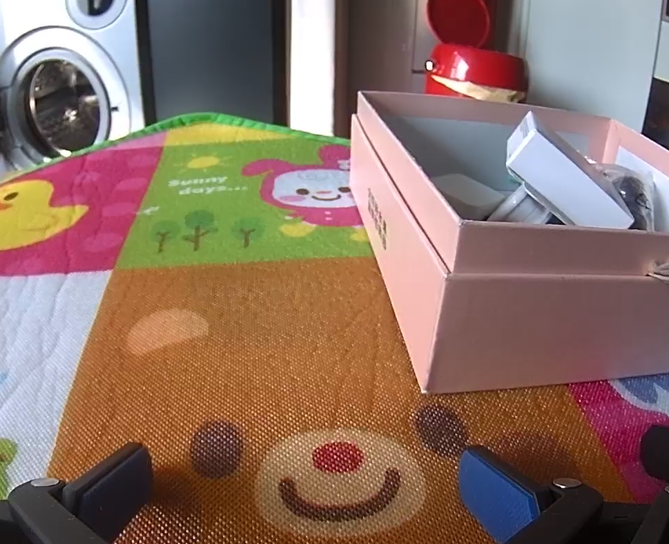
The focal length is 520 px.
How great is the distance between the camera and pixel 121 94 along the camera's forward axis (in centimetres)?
119.3

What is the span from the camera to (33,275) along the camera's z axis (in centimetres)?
24.3

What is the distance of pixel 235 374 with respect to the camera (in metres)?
0.188

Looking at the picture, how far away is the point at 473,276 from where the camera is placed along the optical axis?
15.7 cm

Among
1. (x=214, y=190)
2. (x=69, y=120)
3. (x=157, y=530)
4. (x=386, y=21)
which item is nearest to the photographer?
(x=157, y=530)

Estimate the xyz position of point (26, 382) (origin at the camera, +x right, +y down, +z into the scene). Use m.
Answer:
(-0.122, 0.041, 0.176)

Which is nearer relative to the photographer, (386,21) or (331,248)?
(331,248)

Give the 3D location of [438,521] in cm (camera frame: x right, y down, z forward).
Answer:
(3.2, 7.2, 13.6)

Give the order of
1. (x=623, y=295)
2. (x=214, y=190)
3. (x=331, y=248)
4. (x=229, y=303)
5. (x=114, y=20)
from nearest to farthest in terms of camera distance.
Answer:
(x=623, y=295), (x=229, y=303), (x=331, y=248), (x=214, y=190), (x=114, y=20)

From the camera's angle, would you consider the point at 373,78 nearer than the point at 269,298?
No

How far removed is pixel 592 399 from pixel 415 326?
0.079 metres

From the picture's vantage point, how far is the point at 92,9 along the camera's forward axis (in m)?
1.069

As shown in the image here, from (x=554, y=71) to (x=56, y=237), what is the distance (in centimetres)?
152.7

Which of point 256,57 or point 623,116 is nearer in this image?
point 256,57

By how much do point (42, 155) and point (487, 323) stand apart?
1520mm

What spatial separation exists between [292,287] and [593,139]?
0.258 metres

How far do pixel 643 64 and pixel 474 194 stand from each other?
58.61 inches

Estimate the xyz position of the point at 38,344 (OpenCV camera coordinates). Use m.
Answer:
(-0.128, 0.029, 0.196)

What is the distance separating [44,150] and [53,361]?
1.437 meters

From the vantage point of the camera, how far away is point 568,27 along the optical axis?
4.339 ft

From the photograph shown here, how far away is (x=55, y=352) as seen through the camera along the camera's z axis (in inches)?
7.57

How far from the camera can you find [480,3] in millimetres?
1208

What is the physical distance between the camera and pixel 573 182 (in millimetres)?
227
